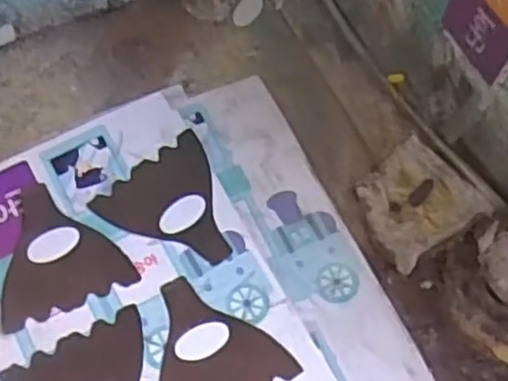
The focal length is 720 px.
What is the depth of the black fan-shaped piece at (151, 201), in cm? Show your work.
Endpoints: (93, 212), (197, 137)
Real size: about 12.2 cm
Apparent size = sqrt((197 - 93)^2 + (212 - 137)^2) = 128 px
Distance from the camera = focal length * real size / apparent size = 720 * 12.2 / 128 = 68.6 cm
